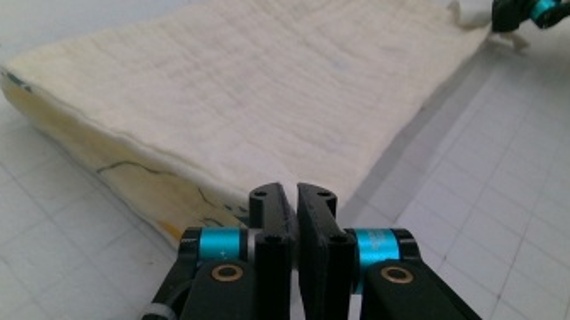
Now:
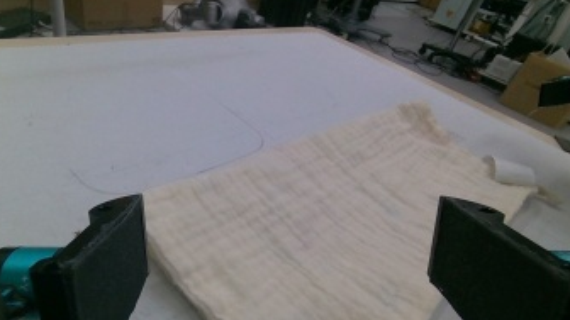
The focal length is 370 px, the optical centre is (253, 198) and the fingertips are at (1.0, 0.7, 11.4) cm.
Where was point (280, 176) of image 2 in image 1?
[206, 31]
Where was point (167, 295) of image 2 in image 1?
[72, 175]
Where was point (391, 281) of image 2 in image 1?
[336, 130]
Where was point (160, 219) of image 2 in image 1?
[50, 70]
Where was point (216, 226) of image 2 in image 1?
[128, 73]
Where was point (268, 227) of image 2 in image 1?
[194, 82]
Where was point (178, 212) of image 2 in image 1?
[76, 63]
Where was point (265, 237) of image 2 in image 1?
[190, 92]
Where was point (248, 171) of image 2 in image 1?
[165, 24]
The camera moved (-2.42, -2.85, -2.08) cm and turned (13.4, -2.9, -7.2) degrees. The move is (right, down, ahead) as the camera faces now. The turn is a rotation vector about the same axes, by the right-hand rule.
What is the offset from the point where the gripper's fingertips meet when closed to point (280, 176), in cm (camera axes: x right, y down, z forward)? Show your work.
Same point in image 1: (206, 31)
Lens distortion: small
Corrected for the turn = (206, 31) rotated by (-13.4, 2.9, 7.2) degrees = (242, 124)
Parallax in y = 124 - 176 = -52 px
Pixels from centre = 124 - 198 = -74 px
Depth = (focal length * move down - pixels from centre * move ahead) / parallax = (370 * (-2.85) - (-74) * (-2.08)) / (-52) = (-1054.5 - 153.92) / (-52) = -1208.42 / (-52) = 23.2 cm
Right of the camera = (x - centre x) * depth / focal length = (280 - 253) * 23.2 / 370 = 1.7 cm
Down from the camera = (y - centre y) * depth / focal length = (176 - 198) * 23.2 / 370 = -1.4 cm
From the fingertips = (right, down, depth) - fingertips = (1.7, -1.4, 23.2) - (1.0, 0.7, 11.4) = (0.7, -2.1, 11.8) cm
If I closed now, would that point be between the fingertips? no
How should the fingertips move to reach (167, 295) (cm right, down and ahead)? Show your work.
Same point in image 1: (72, 175)
Lens distortion: small
Corrected for the turn = (72, 175) rotated by (-13.4, 2.9, 7.2) degrees = (93, 240)
Parallax in x = 93 - 167 = -74 px
Pixels from centre = 93 - 253 = -160 px
Depth = (focal length * move right - pixels from centre * move ahead) / parallax = (370 * (-2.42) - (-160) * (-2.08)) / (-74) = (-895.4 - 332.8) / (-74) = -1228.2 / (-74) = 16.6 cm
Right of the camera = (x - centre x) * depth / focal length = (167 - 253) * 16.6 / 370 = -3.9 cm
Down from the camera = (y - centre y) * depth / focal length = (295 - 198) * 16.6 / 370 = 4.4 cm
From the fingertips = (right, down, depth) - fingertips = (-3.9, 4.4, 16.6) - (1.0, 0.7, 11.4) = (-4.9, 3.7, 5.2) cm
If I closed now, would that point be between the fingertips? no
